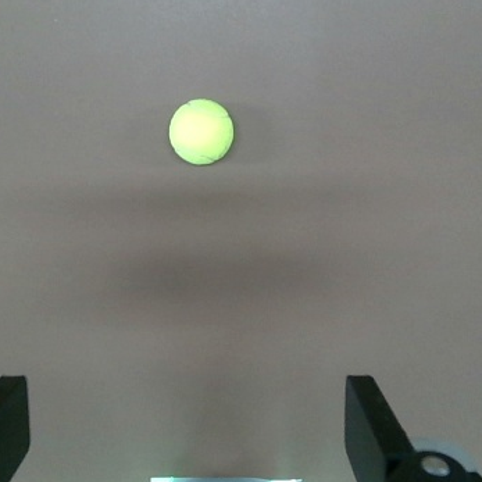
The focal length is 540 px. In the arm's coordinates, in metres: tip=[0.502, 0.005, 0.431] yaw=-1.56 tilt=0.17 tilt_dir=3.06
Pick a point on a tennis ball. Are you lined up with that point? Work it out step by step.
Tennis ball: at (200, 127)
Spot straight below the gripper: (217, 146)
Offset right in the picture ≈ -0.017 m
Offset up in the picture ≈ 0.021 m
Picture right, in the arm's axes = (cos(yaw), sin(yaw)) = (cos(-1.56), sin(-1.56)) = (0.011, -1.000)
Picture up, in the arm's axes = (-sin(yaw), cos(yaw)) = (1.000, 0.011)
Move = offset right · picture right + offset up · picture up = -0.017 · (0.011, -1.000) + 0.021 · (1.000, 0.011) = (0.021, 0.017) m
New position = tip + move = (0.502, 0.005) + (0.021, 0.017) = (0.523, 0.022) m
Distance to move = √(0.021² + 0.017²) = 0.027 m
Lined up (within 0.02 m)? 0.027 ≥ 0.02, so no
